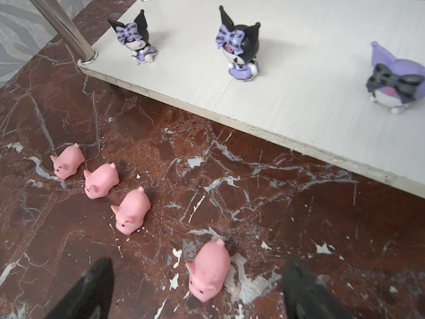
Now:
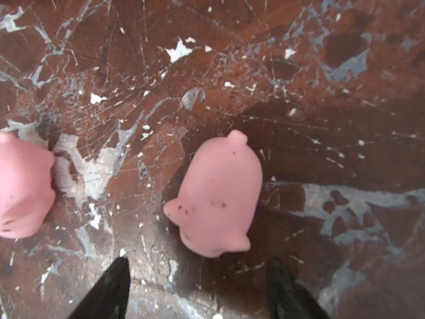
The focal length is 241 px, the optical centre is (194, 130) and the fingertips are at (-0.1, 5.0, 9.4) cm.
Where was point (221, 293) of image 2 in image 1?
out of view
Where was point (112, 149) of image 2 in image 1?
[265, 280]
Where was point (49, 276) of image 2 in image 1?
out of view
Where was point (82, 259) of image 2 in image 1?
out of view
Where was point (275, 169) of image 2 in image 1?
out of view
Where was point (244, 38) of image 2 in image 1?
[366, 265]
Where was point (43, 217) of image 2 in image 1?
[214, 296]
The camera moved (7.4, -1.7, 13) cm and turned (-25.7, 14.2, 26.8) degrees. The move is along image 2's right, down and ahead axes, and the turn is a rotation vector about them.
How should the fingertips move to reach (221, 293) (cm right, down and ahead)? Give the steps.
Same point in image 1: out of view, so can't triangulate
Depth by eye ≈ 11.2 cm
Right of the camera ≈ 1.3 cm
Down from the camera ≈ 7.1 cm
Offset = (right, down, depth) - fingertips = (1.3, 7.1, 11.2) - (-0.1, 5.0, 9.4) = (1.4, 2.1, 1.8) cm
Between the fingers? no
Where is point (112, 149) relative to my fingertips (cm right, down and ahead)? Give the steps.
Same point in image 1: (265, 280)
Lens distortion: small
Corrected for the turn = (265, 280) rotated by (25.7, -14.2, -26.8) degrees = (226, 129)
Parallax in x = 226 - 112 = 114 px
Pixels from centre = 226 - 194 = 32 px
Depth = (focal length × move right - pixels from centre × move ahead) / parallax = (241 × 7.4 - 32 × 13) / 114 = (1783.4 - 416) / 114 = 1367.4 / 114 = 12.0 cm
Right of the camera = (x - centre x) × depth / focal length = (112 - 194) × 12.0 / 241 = -4.1 cm
Down from the camera = (y - centre y) × depth / focal length = (149 - 130) × 12.0 / 241 = 0.9 cm
Offset = (right, down, depth) - fingertips = (-4.1, 0.9, 12.0) - (-0.1, 5.0, 9.4) = (-4.0, -4.1, 2.6) cm
Between the fingers? no
